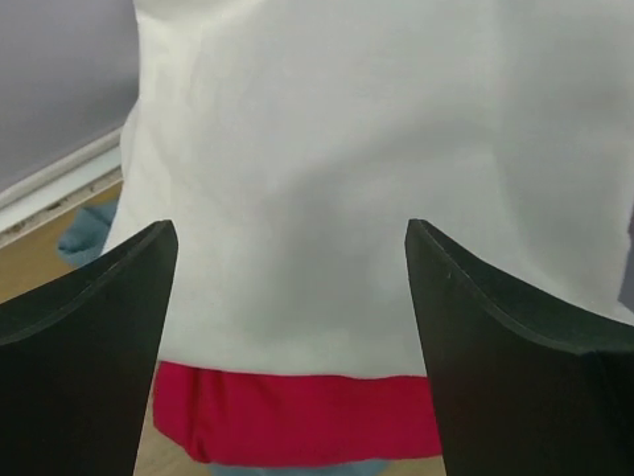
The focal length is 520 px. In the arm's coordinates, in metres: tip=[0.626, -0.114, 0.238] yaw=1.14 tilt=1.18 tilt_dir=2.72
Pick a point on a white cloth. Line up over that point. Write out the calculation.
White cloth: pixel (366, 64)
Going straight down, the gripper lands at: (299, 270)
Offset right in the image ≈ 0.030 m
Offset up in the image ≈ 0.085 m
Image right, in the arm's axes = (cos(yaw), sin(yaw)) = (cos(1.14), sin(1.14)) = (0.418, 0.909)
Image up, in the arm's axes = (-sin(yaw), cos(yaw)) = (-0.909, 0.418)
Move = offset right × image right + offset up × image up = 0.030 × (0.418, 0.909) + 0.085 × (-0.909, 0.418) = (-0.065, 0.063) m
Goal = tip + move = (0.626, -0.114) + (-0.065, 0.063) = (0.561, -0.051) m
Distance to move = √((-0.065)² + 0.063²) = 0.091 m
Lined up before moving (within 0.02 m)? 0.091 ≥ 0.02, so no
